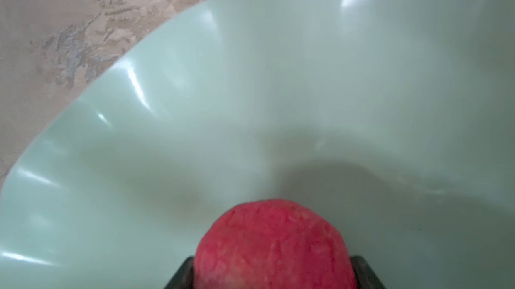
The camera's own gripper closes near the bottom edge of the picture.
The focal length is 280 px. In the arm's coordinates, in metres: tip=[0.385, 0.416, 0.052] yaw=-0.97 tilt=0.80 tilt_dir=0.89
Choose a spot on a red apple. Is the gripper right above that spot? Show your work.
Red apple: at (274, 229)
Going straight down, the gripper lands at: (271, 277)
Gap right in the picture ≈ 0.005 m
Gap up in the picture ≈ 0.015 m
Picture right, in the arm's axes = (cos(yaw), sin(yaw)) = (cos(-0.97), sin(-0.97)) = (0.565, -0.825)
Picture up, in the arm's axes = (-sin(yaw), cos(yaw)) = (0.825, 0.565)
Move = gap right · picture right + gap up · picture up = 0.005 · (0.565, -0.825) + 0.015 · (0.825, 0.565) = (0.015, 0.004) m
New position = tip + move = (0.385, 0.416) + (0.015, 0.004) = (0.400, 0.420) m
Length of the move = √(0.015² + 0.004²) = 0.016 m
Lined up (within 0.02 m)? 0.016 < 0.02, so yes
